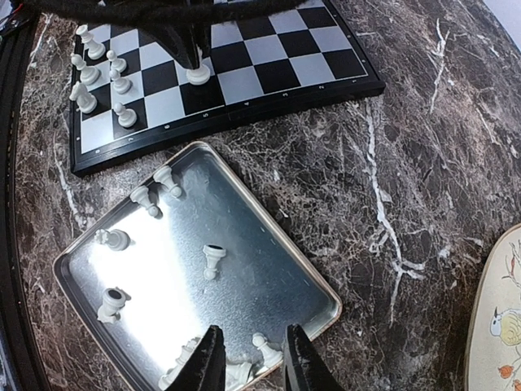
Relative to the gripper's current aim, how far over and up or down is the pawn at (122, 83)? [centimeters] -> Left by 11.4 cm; up by 8.4 cm
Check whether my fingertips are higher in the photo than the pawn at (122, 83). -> No
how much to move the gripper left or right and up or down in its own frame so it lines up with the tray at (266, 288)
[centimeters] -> Right by 0.9 cm; down by 5.6 cm
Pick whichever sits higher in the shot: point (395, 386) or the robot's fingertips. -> The robot's fingertips
